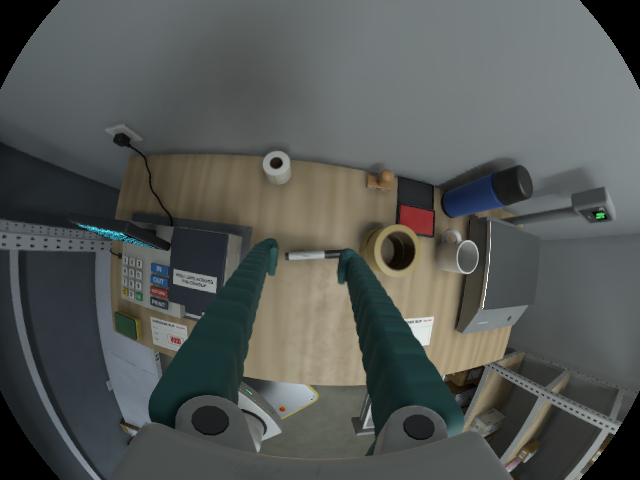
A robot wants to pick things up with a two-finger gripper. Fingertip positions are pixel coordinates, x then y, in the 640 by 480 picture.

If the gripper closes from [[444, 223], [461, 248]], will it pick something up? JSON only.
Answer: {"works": true}

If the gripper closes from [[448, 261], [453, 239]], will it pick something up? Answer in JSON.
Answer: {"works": false, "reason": "too_narrow"}

